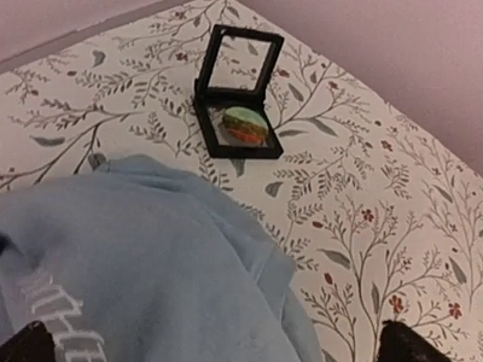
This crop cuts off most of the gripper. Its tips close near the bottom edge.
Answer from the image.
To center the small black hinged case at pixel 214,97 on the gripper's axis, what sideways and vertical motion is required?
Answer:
left: 0.002 metres, down: 0.042 metres
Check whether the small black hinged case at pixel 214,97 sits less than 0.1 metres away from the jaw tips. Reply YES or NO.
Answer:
NO
